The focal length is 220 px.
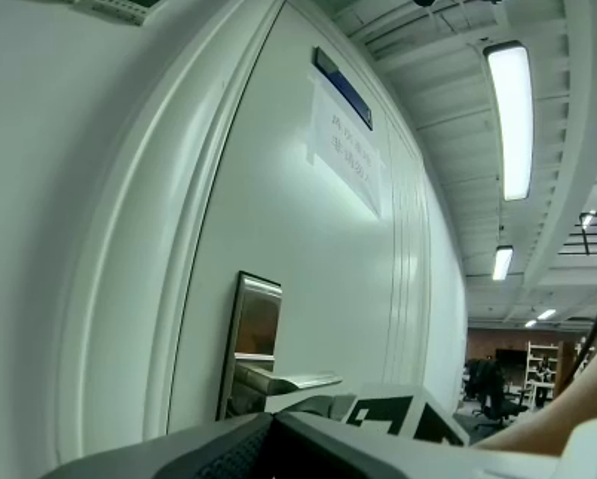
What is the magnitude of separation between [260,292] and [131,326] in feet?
0.515

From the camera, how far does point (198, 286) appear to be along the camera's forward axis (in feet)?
0.729

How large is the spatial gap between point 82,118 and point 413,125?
172.7 centimetres

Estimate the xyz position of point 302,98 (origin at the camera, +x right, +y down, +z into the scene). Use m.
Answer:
(0.014, -0.292, 0.454)

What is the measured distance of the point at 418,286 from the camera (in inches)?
32.08

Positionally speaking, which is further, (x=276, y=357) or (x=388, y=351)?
(x=388, y=351)

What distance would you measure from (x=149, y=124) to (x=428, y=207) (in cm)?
130.2

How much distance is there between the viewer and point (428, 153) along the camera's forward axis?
1.629 metres

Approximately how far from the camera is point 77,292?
0.118 metres

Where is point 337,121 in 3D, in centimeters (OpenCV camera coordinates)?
(9.9, -29.0, 54.9)

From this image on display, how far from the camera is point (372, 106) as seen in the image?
2.569ft

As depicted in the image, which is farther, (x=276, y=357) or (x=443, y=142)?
(x=443, y=142)

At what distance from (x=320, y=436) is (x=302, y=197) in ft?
1.166

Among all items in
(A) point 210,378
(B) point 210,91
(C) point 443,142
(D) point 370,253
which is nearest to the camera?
(A) point 210,378

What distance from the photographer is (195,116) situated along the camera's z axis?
24.4 centimetres

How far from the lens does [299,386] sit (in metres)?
0.215

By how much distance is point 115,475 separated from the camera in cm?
2.4

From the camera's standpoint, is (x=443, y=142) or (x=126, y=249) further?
(x=443, y=142)

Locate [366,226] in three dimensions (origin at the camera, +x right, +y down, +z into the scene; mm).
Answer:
(161, -33, 546)

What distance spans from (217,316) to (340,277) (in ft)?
0.873

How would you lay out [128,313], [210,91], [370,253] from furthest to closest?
[370,253]
[210,91]
[128,313]

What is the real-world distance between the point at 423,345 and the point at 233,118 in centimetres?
98.1

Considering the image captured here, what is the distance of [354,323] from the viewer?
0.444 m
